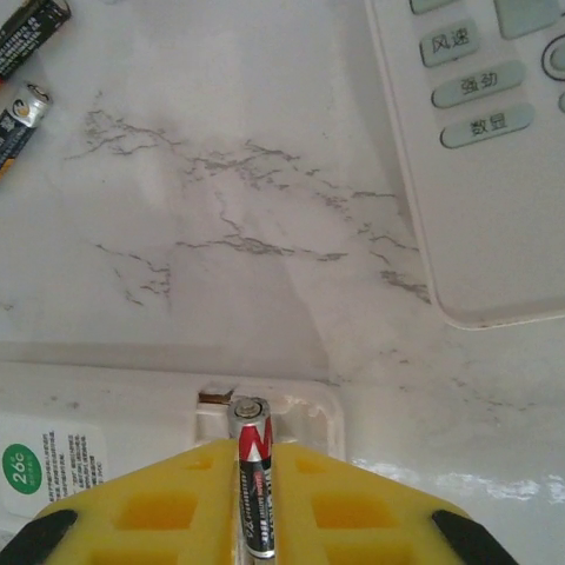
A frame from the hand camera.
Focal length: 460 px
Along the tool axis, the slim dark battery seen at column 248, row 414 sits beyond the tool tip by 1.8 centimetres.
